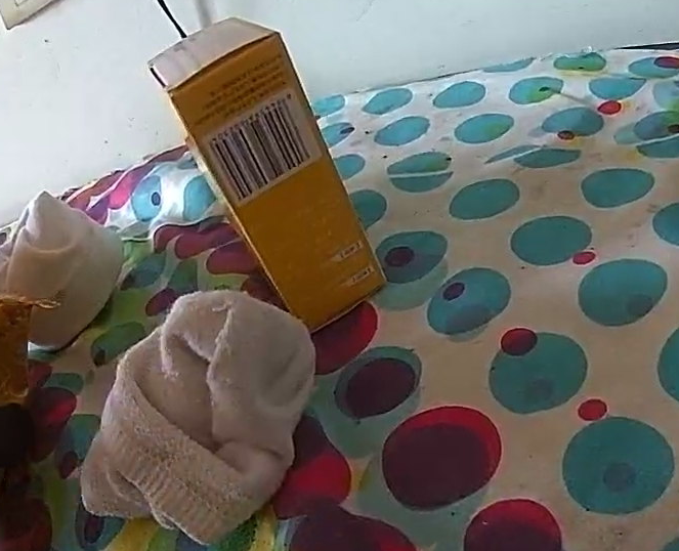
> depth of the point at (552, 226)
about 187 millimeters
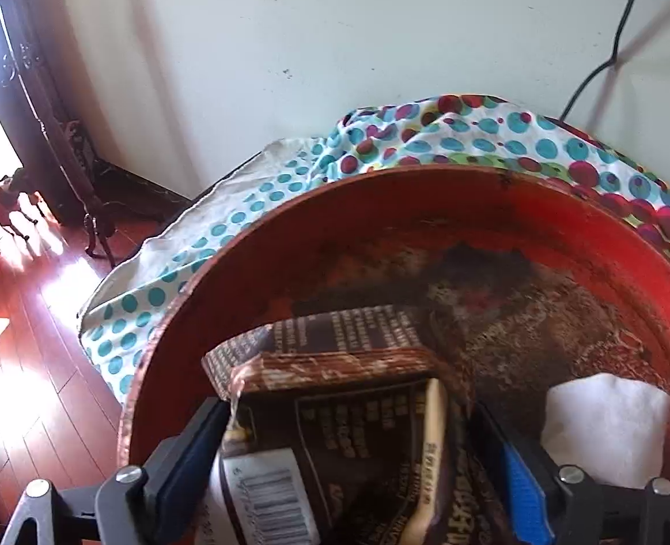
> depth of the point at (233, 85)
about 648 millimeters
